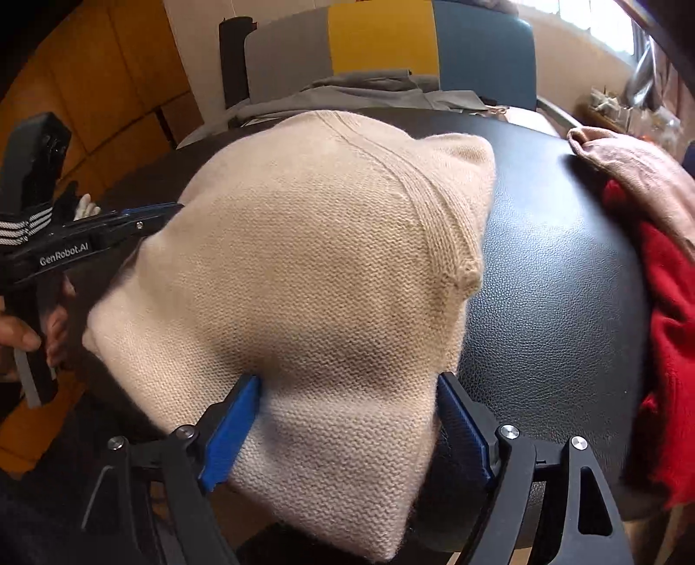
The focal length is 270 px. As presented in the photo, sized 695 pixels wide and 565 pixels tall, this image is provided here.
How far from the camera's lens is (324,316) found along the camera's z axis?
3.87 inches

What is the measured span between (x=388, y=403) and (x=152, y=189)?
0.538 metres

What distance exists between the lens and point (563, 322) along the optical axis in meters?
0.129

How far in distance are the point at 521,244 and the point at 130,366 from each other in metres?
0.268

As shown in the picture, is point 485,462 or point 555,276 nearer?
point 485,462

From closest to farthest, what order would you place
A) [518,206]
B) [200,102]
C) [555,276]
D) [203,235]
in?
[203,235] < [555,276] < [518,206] < [200,102]

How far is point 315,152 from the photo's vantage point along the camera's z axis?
13.7cm

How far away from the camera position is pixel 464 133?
11.77 inches

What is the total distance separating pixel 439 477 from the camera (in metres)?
0.102

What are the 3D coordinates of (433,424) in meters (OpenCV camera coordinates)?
(0.034, 0.047, 0.094)

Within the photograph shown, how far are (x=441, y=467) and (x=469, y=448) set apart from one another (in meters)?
0.048

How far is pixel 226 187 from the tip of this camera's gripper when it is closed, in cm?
12.3

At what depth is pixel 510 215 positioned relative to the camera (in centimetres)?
18.9

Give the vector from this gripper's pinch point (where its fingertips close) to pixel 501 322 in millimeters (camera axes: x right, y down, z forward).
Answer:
(91, -26, 10)

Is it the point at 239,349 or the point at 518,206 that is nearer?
the point at 239,349

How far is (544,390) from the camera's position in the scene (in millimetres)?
111

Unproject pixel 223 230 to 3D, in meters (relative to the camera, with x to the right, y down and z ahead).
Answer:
(-0.060, -0.036, 0.118)

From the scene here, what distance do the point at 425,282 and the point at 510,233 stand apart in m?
0.137

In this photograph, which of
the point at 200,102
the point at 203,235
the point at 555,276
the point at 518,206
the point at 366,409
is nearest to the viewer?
the point at 366,409

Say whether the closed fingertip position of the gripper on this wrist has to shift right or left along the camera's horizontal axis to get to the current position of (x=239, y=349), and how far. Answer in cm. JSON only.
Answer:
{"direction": "left", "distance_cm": 4.6}

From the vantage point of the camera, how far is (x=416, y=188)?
109mm

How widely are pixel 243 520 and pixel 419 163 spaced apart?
0.208m

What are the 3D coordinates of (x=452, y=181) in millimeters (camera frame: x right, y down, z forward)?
(52, -61, 115)

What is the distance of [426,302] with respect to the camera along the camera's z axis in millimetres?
97

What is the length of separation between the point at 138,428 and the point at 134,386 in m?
0.067

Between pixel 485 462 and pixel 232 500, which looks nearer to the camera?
pixel 485 462

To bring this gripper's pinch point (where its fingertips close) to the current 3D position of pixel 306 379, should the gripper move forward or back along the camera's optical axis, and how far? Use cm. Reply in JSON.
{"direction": "back", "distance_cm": 3.3}
